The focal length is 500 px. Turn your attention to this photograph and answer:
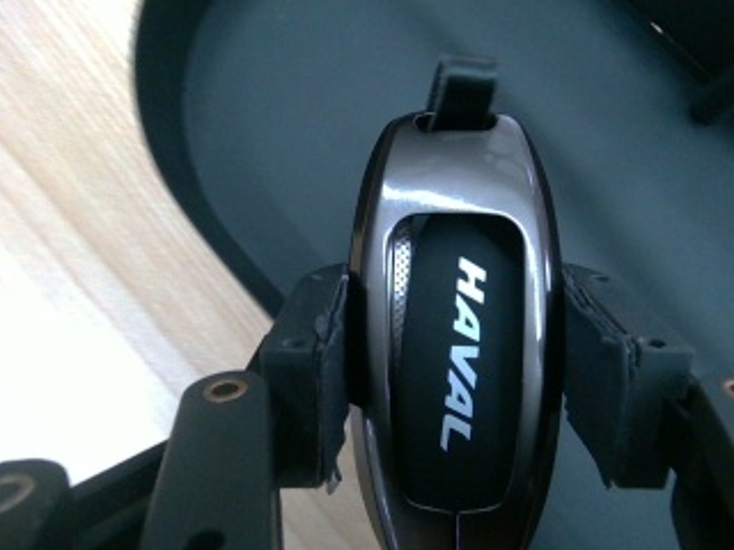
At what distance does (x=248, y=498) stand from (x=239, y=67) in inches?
6.18

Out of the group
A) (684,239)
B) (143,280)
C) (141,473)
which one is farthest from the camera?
(143,280)

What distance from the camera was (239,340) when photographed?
0.163 m

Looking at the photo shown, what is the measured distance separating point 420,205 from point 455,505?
5.1cm

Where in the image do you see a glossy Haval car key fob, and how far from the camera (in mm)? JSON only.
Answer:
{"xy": [455, 333], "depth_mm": 83}

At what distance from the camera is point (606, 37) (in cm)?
15.8

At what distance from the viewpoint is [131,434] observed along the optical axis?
164 millimetres

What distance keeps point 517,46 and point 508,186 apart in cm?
10.2

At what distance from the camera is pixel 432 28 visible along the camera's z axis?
0.166 metres

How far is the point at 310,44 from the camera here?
0.562 feet

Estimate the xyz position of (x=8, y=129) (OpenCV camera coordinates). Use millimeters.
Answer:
(-123, -50, 181)

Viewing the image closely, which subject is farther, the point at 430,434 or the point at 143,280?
the point at 143,280

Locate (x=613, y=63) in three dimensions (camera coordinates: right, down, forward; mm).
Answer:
(81, -70, 157)

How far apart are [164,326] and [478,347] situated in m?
0.119

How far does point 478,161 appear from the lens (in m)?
0.087

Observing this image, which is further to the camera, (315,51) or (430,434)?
(315,51)

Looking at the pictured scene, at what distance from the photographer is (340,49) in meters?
0.170

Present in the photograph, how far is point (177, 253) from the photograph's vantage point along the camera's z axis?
0.169 m
